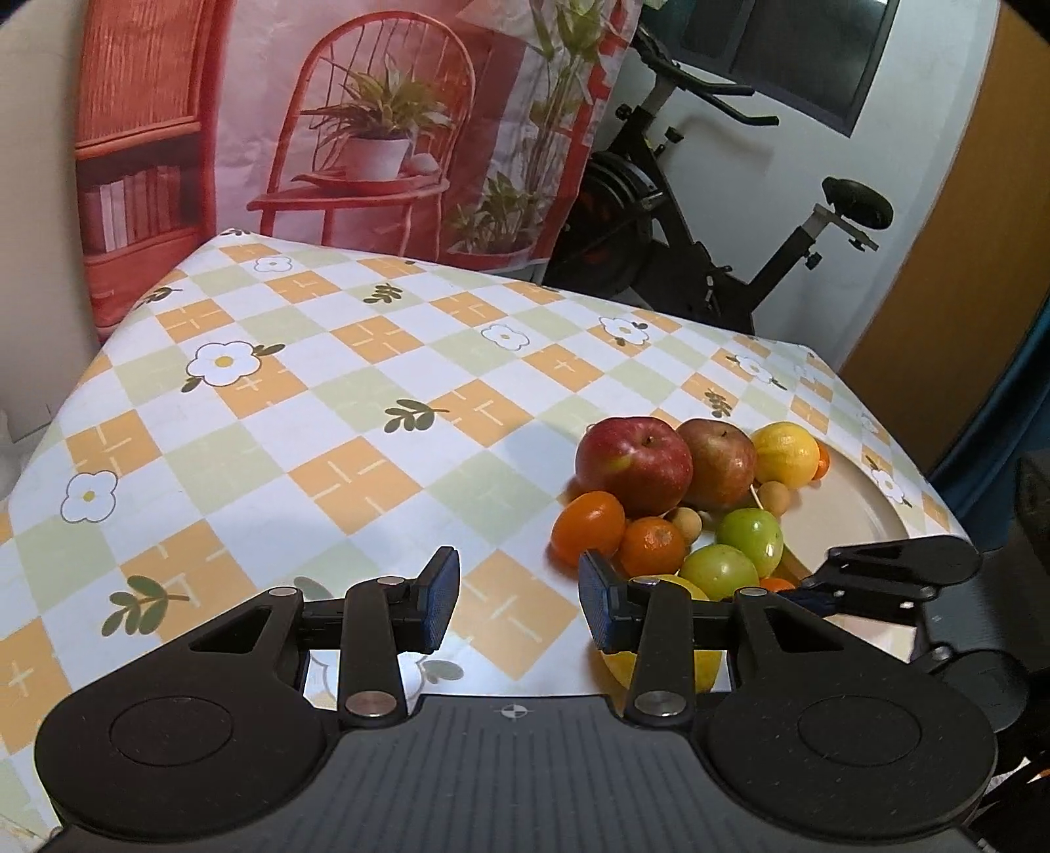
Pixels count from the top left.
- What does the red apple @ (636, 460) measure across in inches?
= 2.7
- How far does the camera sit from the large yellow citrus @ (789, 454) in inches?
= 13.2
